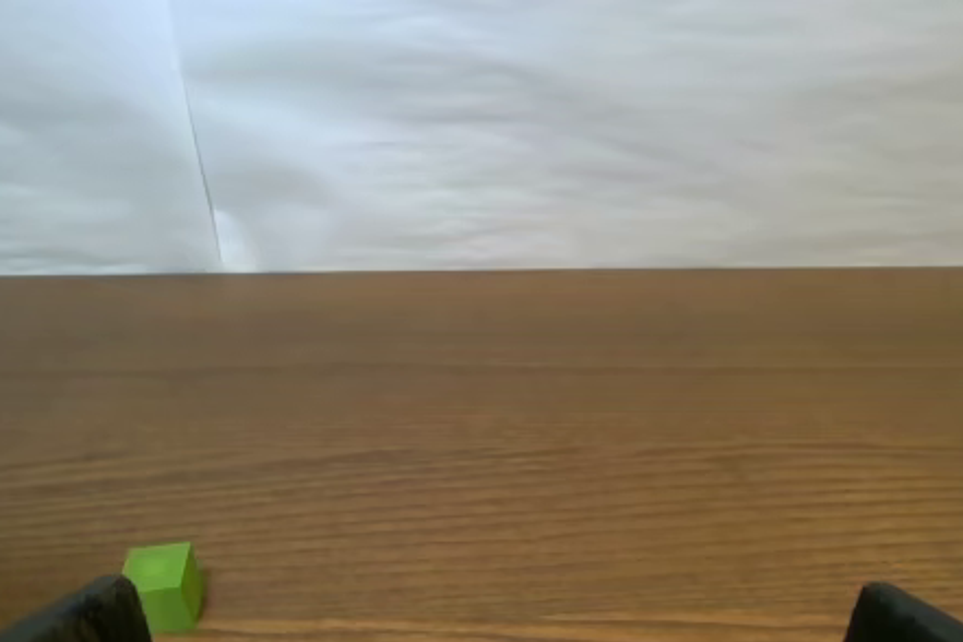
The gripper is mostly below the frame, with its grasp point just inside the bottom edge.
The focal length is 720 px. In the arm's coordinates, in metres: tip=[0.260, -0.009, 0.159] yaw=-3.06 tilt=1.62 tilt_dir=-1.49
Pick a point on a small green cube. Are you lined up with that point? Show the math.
Small green cube: pixel (162, 571)
Spot straight below the gripper: below the image
Error right in the image ≈ -0.151 m
Error up in the image ≈ 0.139 m
Image right, in the arm's axes = (cos(yaw), sin(yaw)) = (cos(-3.06), sin(-3.06)) = (-0.997, -0.082)
Image up, in the arm's axes = (-sin(yaw), cos(yaw)) = (0.082, -0.997)
Move = error right * image right + error up * image up = -0.151 * (-0.997, -0.082) + 0.139 * (0.082, -0.997) = (0.162, -0.126) m
Target = tip + move = (0.260, -0.009) + (0.162, -0.126) = (0.422, -0.135) m
Length of the move = sqrt(0.162^2 + (-0.126)^2) = 0.205 m
Lined up (within 0.02 m)? 0.205 >= 0.02, so no
